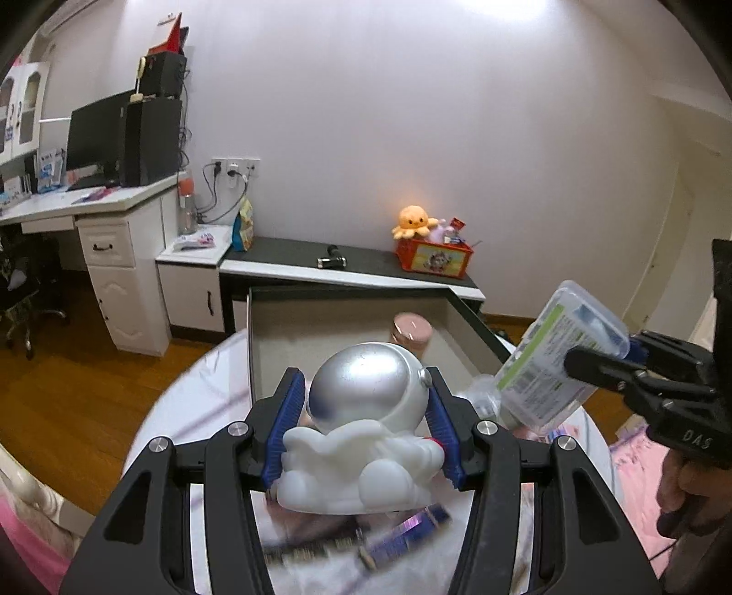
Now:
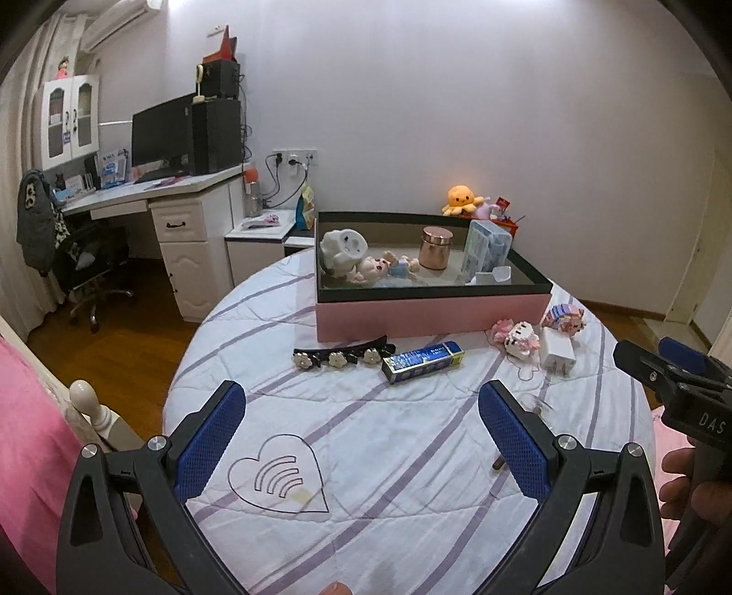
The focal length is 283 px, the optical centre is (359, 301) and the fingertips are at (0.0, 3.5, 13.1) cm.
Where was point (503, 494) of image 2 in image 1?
out of view
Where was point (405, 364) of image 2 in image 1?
[386, 553]
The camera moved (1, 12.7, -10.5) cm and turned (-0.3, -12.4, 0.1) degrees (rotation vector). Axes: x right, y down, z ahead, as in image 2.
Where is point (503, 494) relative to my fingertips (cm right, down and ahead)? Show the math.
In image 1: out of view, so can't triangulate
Depth by eye ≈ 14.5 cm
Right of the camera ≈ 10.1 cm
Down from the camera ≈ 13.6 cm
Offset = (right, down, depth) - fingertips = (10.1, 13.6, 14.5) - (0.0, 3.5, 13.1) = (10.1, 10.1, 1.4) cm
Is that point where the fingertips would close? no
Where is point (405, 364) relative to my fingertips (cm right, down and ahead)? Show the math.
In image 1: (386, 553)
Lens distortion: too large to triangulate
Depth by eye ≈ 24.0 cm
Right of the camera ≈ 4.0 cm
Down from the camera ≈ 5.5 cm
Offset = (right, down, depth) - fingertips = (4.0, 5.5, 24.0) - (0.0, 3.5, 13.1) = (4.0, 2.0, 10.9) cm
Is that point where the fingertips would close? no
